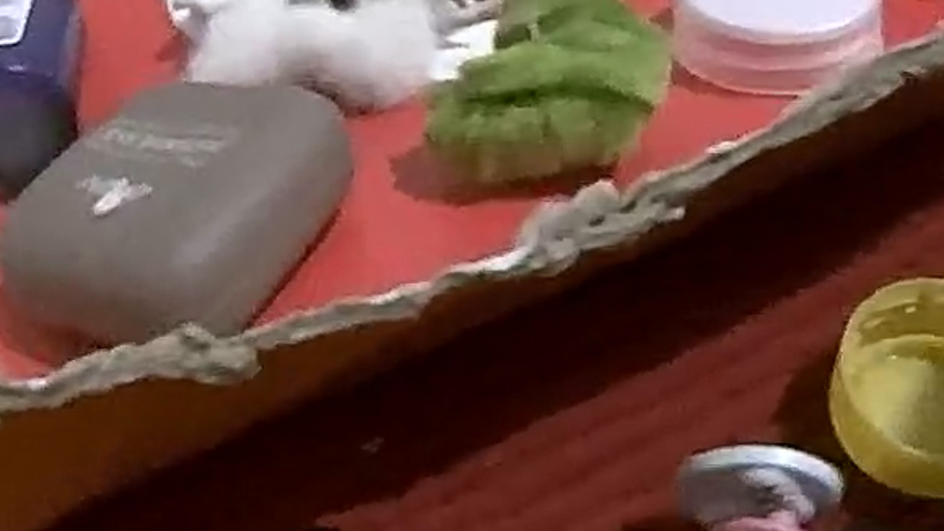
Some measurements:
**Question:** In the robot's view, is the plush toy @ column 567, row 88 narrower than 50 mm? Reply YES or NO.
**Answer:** YES

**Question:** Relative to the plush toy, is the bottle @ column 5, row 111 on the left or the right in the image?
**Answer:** left

